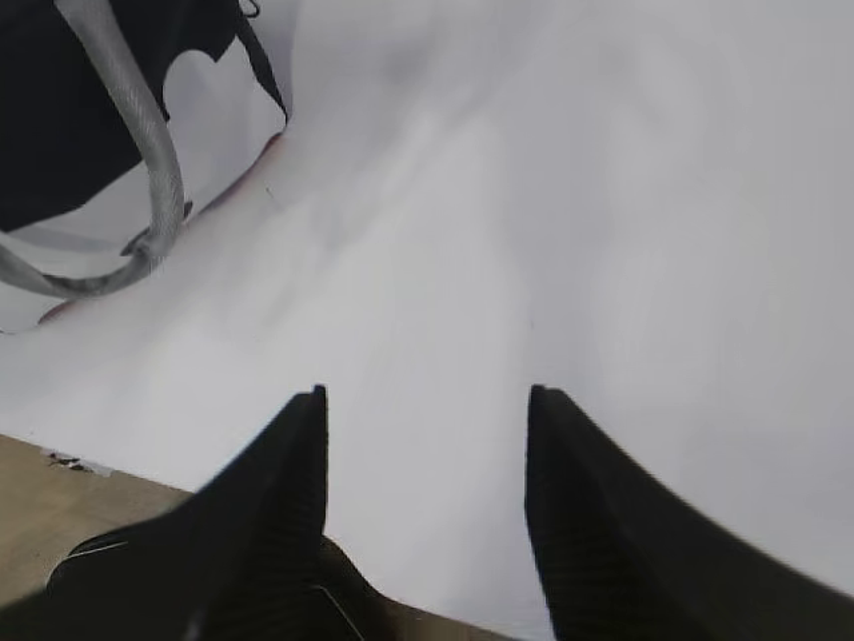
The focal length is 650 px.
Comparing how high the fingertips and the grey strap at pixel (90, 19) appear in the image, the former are lower.
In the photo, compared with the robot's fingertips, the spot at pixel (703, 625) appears lower.
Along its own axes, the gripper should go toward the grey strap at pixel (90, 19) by 124 millimetres left and 65 millimetres up.
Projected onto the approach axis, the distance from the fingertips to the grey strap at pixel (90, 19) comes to 178 millimetres.
